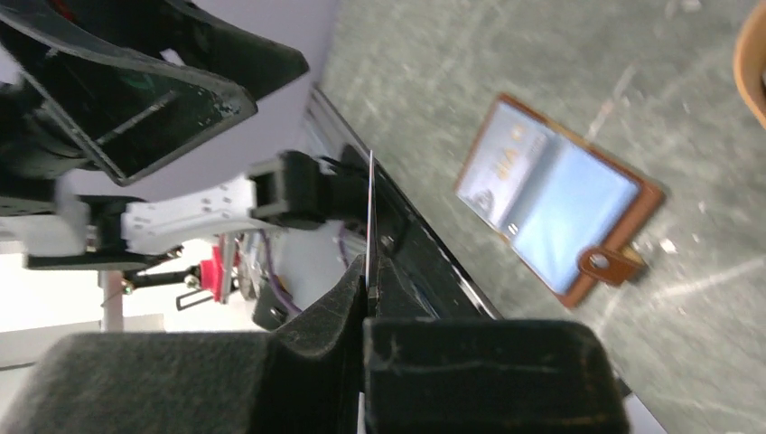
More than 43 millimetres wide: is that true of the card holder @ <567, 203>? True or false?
true

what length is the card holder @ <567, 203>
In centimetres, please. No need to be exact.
~16 centimetres

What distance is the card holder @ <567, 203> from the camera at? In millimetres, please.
~281 millimetres

